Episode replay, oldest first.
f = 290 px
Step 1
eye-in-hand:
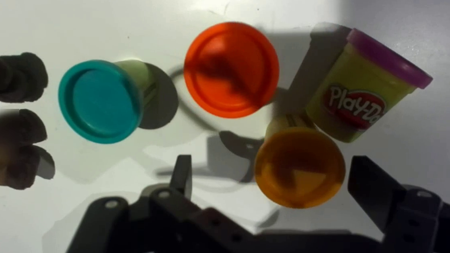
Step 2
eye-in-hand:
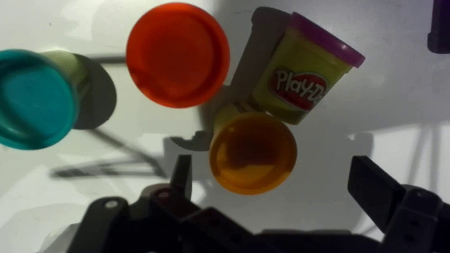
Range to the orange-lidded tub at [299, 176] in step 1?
17.7 cm

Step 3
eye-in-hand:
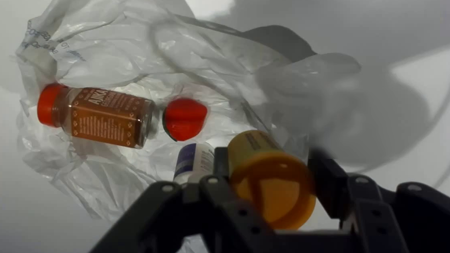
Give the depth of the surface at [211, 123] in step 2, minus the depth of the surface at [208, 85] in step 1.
5.5 cm

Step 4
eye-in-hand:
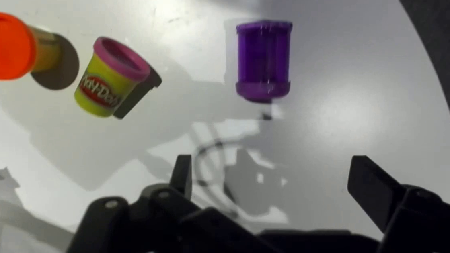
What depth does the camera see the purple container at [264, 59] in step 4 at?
23.4 cm

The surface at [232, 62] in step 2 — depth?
20.2 cm

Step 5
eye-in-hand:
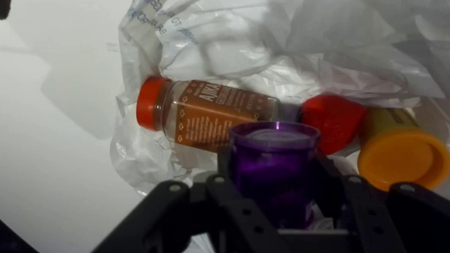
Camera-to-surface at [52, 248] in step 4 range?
27.5 cm

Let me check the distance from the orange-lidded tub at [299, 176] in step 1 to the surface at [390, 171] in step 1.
9.1 cm

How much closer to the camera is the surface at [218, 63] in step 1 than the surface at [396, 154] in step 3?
20.6 cm

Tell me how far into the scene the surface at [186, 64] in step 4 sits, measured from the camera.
27.4 cm

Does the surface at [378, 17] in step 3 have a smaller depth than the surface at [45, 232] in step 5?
yes

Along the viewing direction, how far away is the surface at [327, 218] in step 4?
30.0 cm

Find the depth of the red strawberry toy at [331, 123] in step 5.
20.9 cm

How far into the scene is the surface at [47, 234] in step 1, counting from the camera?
29.2 cm

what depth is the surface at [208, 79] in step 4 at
27.6 cm

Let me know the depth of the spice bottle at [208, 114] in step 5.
21.4 cm

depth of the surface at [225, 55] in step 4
27.1 cm

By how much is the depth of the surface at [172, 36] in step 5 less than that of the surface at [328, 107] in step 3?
5.4 cm

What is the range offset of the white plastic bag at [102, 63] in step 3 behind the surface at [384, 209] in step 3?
18.2 cm

